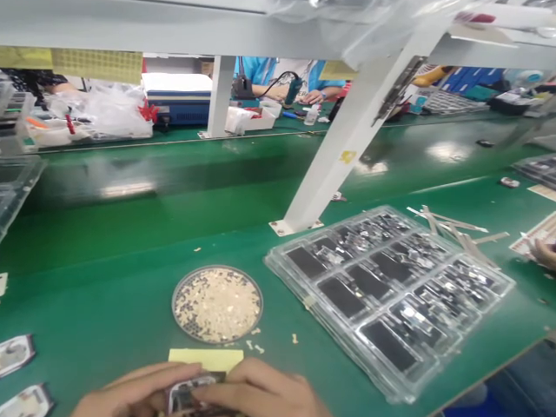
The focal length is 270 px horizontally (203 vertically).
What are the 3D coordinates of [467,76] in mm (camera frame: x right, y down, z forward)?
(3281, -3075, 4879)

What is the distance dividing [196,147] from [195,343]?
2.077 ft

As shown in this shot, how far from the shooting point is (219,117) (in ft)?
2.198

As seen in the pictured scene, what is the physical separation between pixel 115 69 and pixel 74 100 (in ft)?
0.842

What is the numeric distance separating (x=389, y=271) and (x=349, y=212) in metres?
0.168

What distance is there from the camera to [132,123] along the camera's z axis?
2.003 ft

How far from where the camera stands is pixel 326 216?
571 millimetres

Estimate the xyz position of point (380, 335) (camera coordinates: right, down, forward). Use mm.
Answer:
(114, 191, 381)

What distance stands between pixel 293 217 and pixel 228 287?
0.606ft

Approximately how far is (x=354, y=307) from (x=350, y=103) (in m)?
0.342

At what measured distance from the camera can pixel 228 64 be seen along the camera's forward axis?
547 millimetres

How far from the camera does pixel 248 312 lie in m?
0.381

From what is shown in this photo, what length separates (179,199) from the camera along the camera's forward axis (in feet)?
1.931

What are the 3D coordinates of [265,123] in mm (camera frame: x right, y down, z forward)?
(-39, -361, 822)

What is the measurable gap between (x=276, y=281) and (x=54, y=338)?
0.283 meters

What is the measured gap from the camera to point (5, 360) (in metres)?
0.281

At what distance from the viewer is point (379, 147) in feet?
4.531

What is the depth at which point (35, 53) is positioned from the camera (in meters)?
0.360
